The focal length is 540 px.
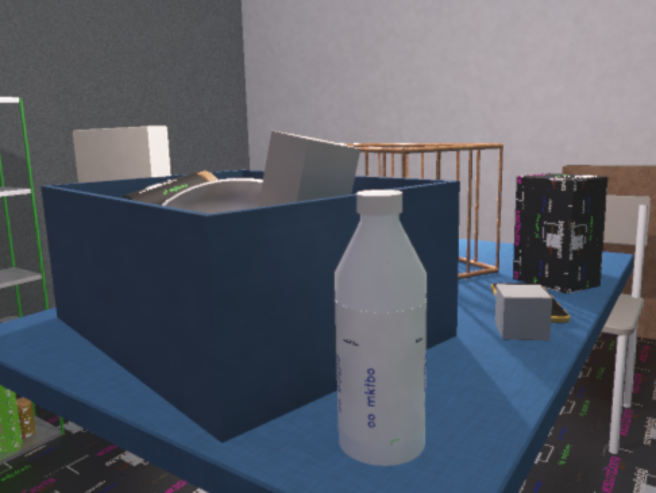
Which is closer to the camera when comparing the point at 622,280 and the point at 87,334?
the point at 87,334

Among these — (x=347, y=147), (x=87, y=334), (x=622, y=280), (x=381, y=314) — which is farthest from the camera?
(x=622, y=280)

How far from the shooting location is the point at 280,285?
0.416m

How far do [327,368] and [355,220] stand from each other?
0.422ft

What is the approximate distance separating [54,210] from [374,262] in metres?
0.451

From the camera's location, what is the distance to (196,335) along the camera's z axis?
1.320 ft

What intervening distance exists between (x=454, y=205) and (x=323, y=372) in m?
0.224

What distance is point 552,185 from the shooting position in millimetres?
732

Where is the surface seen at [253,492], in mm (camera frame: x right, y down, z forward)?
(-50, 163, 359)

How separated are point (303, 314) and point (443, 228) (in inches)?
7.67

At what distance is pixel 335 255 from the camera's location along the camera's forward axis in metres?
0.453

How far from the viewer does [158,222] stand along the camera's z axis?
1.380 feet

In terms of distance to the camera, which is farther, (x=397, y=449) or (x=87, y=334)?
(x=87, y=334)

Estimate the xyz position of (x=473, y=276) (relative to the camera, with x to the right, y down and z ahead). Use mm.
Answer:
(219, 45, 822)

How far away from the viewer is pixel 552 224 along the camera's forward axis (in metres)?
0.740

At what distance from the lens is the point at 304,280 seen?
432mm

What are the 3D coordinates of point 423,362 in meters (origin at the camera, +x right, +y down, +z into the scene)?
(0.065, 0.079, 0.371)

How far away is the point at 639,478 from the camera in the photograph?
5.830 feet

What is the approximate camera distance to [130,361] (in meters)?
0.514

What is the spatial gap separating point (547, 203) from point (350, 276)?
48.9 cm

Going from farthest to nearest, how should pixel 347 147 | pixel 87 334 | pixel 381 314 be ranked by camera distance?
pixel 87 334 > pixel 347 147 > pixel 381 314

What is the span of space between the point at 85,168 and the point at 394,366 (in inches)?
87.37
